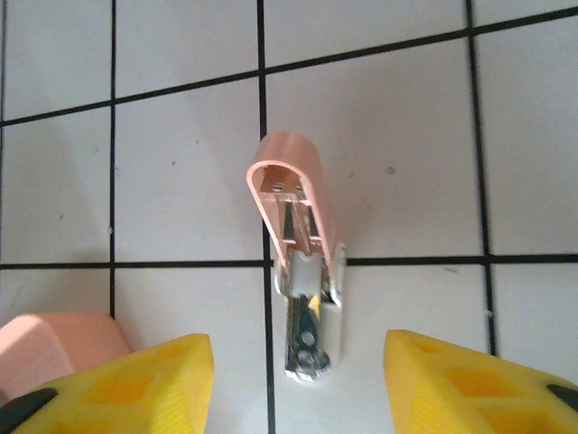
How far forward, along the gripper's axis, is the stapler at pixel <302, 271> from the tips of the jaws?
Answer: 0.057 metres
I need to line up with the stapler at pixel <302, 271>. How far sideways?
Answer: right: 0.004 metres
